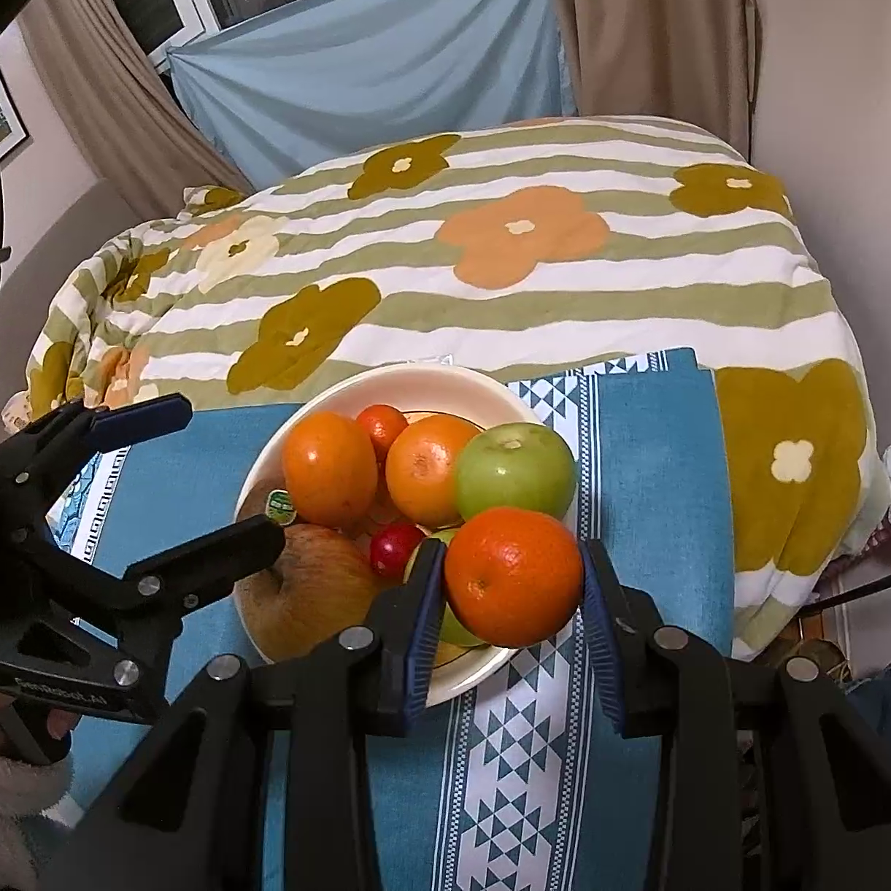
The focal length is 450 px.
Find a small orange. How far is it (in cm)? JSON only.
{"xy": [514, 576], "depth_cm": 9.9}
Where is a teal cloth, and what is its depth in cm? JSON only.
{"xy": [542, 797], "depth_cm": 16.5}
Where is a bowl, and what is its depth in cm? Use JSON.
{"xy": [417, 388], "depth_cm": 27.4}
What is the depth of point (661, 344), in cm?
50.7
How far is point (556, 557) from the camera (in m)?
0.101
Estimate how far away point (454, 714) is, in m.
0.196
